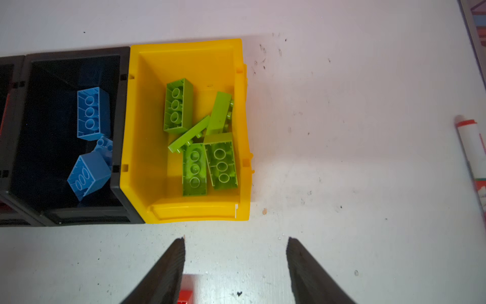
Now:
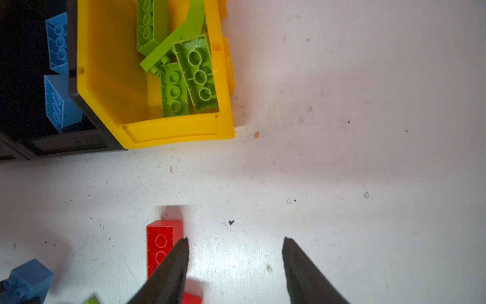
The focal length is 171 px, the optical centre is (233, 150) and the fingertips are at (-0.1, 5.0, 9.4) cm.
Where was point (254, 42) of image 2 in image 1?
[265, 129]
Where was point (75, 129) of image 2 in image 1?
[96, 198]
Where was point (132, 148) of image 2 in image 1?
[153, 223]
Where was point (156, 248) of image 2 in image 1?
out of view
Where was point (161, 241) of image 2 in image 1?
out of view
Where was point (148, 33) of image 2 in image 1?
[176, 118]
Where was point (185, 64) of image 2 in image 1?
[211, 156]
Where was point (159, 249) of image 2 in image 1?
out of view
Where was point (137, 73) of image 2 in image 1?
[161, 148]
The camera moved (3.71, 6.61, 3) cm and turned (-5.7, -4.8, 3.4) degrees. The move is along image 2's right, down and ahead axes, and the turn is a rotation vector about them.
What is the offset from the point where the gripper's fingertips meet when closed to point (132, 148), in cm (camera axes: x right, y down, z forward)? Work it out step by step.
Match in image 1: (153, 223)
Lens distortion: small, but non-square pixels can throw off triangulation
Depth ~ 18.1 cm
Right of the camera = (x - centre x) * depth / focal length = (132 - 233) * 18.1 / 171 = -10.7 cm
Down from the camera = (y - centre y) * depth / focal length = (148 - 150) * 18.1 / 171 = -0.2 cm
Offset = (right, down, depth) - fingertips = (-10.7, -0.2, 18.1) - (-0.1, 5.0, 9.4) = (-10.6, -5.2, 8.7) cm
If I closed now, would that point be between the fingertips? no
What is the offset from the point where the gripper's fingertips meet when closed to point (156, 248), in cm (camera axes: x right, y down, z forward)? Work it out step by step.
Match in image 1: out of view, so can't triangulate
Depth ~ 18.1 cm
Right of the camera ~ -8.2 cm
Down from the camera ~ 9.6 cm
Offset = (right, down, depth) - fingertips = (-8.2, 9.6, 18.1) - (-0.1, 5.0, 9.4) = (-8.1, 4.6, 8.7) cm
If I closed now, would that point be between the fingertips? no
